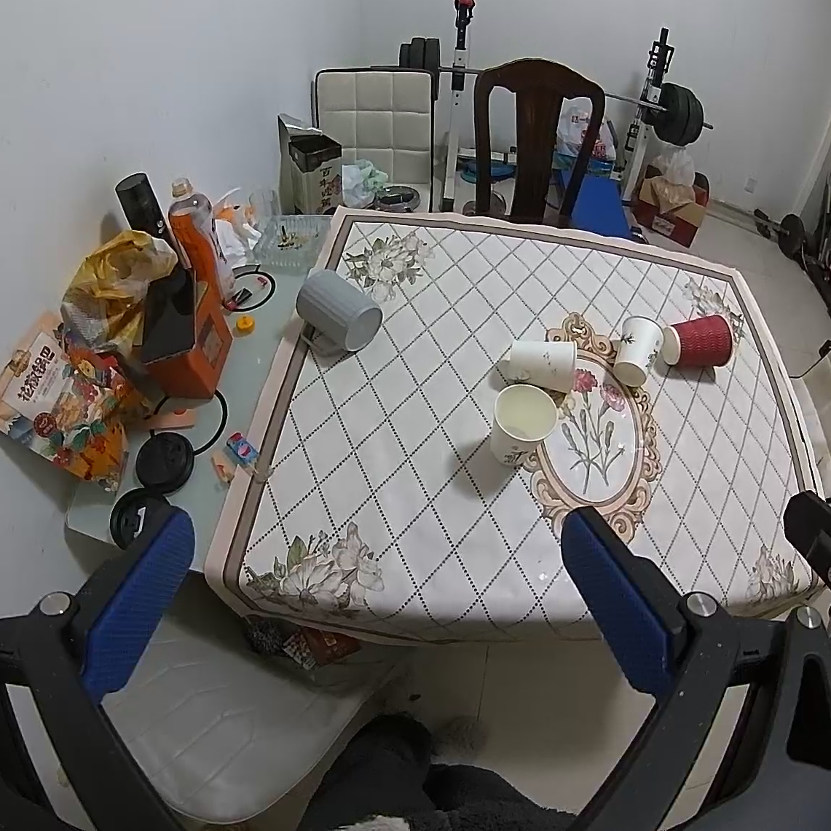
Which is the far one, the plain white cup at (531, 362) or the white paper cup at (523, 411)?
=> The plain white cup.
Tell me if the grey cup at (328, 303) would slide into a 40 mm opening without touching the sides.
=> No.
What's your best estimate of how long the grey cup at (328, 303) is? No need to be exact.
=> 123 mm.
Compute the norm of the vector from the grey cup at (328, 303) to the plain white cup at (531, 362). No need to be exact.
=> 282 mm.
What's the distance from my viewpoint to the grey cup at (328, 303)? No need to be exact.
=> 603 mm.
